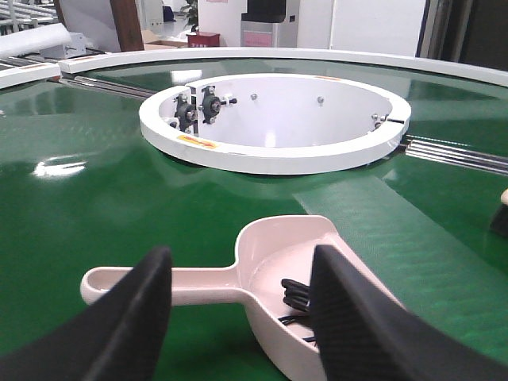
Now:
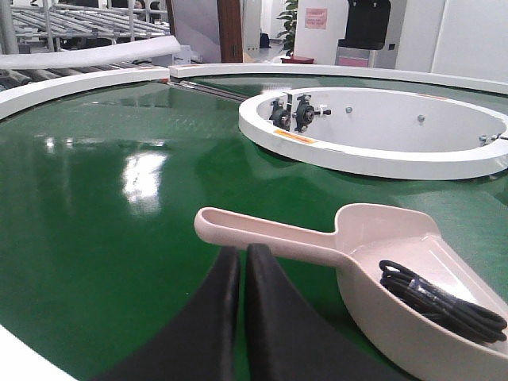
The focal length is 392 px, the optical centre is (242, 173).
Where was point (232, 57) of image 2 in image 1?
[132, 43]
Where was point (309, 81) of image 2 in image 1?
[213, 65]
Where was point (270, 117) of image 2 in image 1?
[175, 114]
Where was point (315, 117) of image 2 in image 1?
[222, 107]
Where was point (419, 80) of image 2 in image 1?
[318, 57]
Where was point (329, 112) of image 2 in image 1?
[235, 100]
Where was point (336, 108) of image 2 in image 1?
[242, 96]
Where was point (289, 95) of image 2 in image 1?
[192, 88]
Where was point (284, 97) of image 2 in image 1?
[187, 91]
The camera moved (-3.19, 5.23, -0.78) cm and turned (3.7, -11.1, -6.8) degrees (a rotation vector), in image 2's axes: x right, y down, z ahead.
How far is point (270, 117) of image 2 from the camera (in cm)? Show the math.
Match in image 1: (175, 114)
Lens distortion: small
Without the rotation = (175, 114) rotated by (-3.7, 11.1, 6.8) degrees = (257, 137)
Disparity in y = 137 − 117 = 20 px
Pixels from centre = 137 − 173 = -36 px
Depth = (focal length × move down − pixels from centre × move ahead) ÷ disparity = (392 × 5.23 − (-36) × (-0.78)) ÷ 20 = (2050.16 − 28.08) ÷ 20 = 2022.08 ÷ 20 = 101.1 cm
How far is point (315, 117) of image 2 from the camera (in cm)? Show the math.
Match in image 1: (222, 107)
Lens distortion: small
Without the rotation = (222, 107) rotated by (-3.7, 11.1, 6.8) degrees = (305, 135)
Disparity in y = 135 − 117 = 18 px
Pixels from centre = 135 − 173 = -38 px
Depth = (focal length × move down − pixels from centre × move ahead) ÷ disparity = (392 × 5.23 − (-38) × (-0.78)) ÷ 18 = (2050.16 − 29.64) ÷ 18 = 2020.52 ÷ 18 = 112.3 cm
